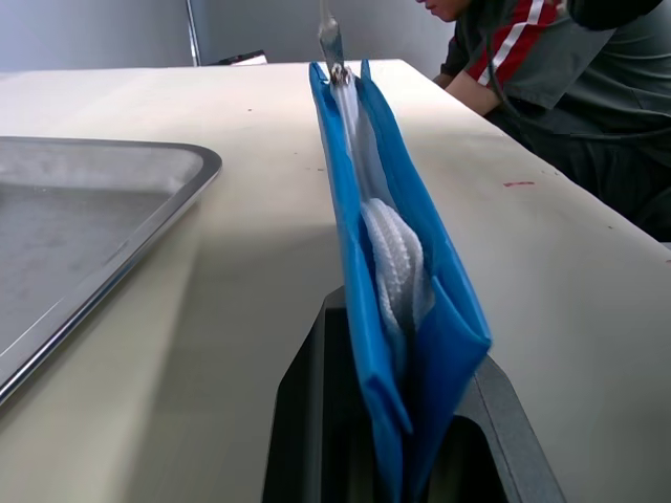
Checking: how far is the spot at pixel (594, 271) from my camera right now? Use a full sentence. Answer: In camera coordinates, the spot at pixel (594, 271) has a depth of 18.1 cm.
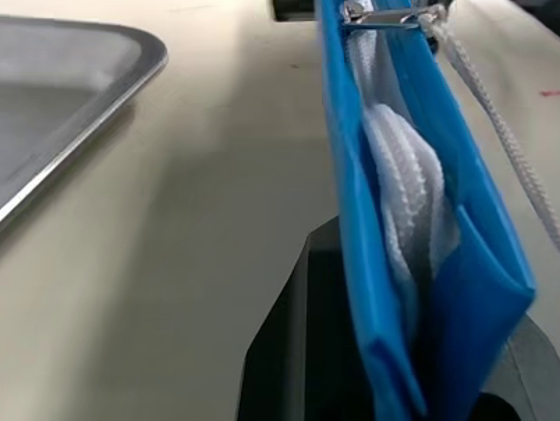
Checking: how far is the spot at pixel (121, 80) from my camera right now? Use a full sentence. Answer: In camera coordinates, the spot at pixel (121, 80) has a depth of 22.2 cm.
